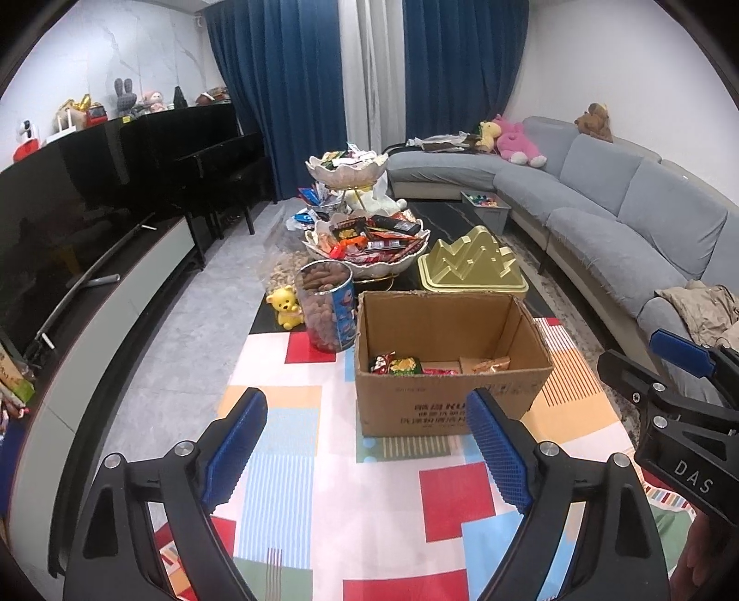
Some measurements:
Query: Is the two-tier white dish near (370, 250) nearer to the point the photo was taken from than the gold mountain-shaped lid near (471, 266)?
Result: no
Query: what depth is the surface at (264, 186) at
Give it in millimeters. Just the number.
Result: 2284
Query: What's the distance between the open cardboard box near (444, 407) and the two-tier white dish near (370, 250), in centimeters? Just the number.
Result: 35.7
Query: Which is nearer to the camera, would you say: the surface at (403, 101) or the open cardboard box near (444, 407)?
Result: open cardboard box near (444, 407)
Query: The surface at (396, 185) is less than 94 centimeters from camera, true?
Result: no
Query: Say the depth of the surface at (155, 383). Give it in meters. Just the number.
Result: 0.942
